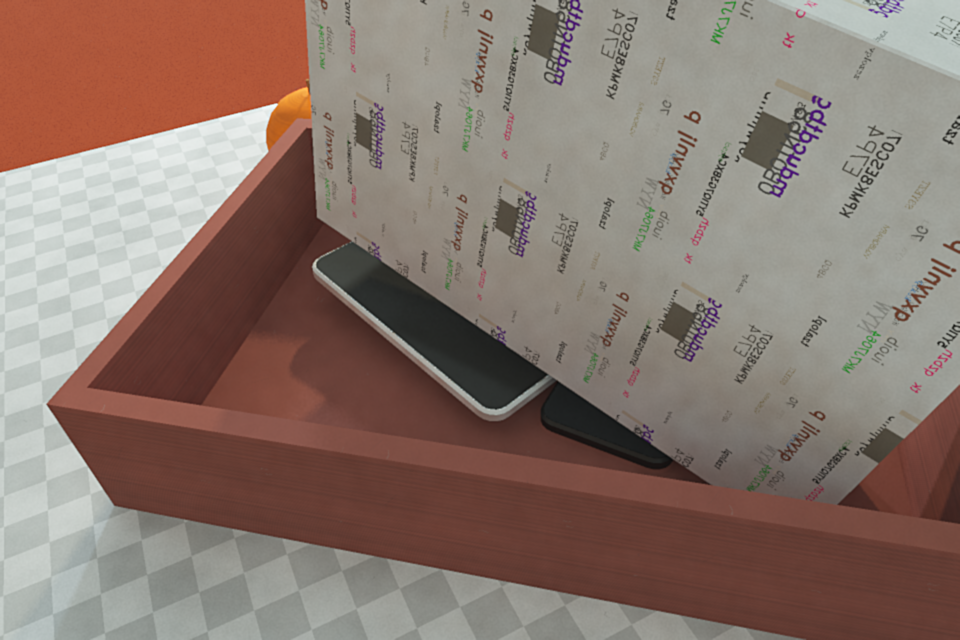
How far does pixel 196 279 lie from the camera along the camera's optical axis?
15.25 inches

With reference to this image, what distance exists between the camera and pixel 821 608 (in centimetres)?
27.9

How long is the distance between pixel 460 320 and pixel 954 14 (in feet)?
0.858

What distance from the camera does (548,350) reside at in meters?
0.357

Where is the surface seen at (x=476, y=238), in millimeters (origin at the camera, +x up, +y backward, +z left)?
(38, -345, 2)

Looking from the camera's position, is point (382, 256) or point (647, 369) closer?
point (647, 369)

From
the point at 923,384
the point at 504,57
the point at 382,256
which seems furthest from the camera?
the point at 382,256

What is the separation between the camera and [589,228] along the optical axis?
0.297m

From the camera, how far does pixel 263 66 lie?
3.091 meters

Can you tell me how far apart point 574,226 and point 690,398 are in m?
0.089

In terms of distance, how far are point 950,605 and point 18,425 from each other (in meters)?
0.445

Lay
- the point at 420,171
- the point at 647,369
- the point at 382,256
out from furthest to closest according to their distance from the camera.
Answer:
the point at 382,256 > the point at 420,171 > the point at 647,369

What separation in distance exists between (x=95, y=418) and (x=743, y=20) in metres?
0.287

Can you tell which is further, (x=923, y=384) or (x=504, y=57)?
(x=504, y=57)

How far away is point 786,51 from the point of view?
21.3 centimetres

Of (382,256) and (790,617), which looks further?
(382,256)

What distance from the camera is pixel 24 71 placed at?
3.194 meters

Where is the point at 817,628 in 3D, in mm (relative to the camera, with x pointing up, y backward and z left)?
(-120, -288, -132)

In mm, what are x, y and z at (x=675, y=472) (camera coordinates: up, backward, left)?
(-73, -355, -94)

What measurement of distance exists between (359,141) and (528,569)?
0.213 meters

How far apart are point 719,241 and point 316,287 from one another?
287 millimetres

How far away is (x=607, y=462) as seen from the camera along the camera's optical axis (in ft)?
1.187

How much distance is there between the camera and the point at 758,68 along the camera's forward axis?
0.220 meters
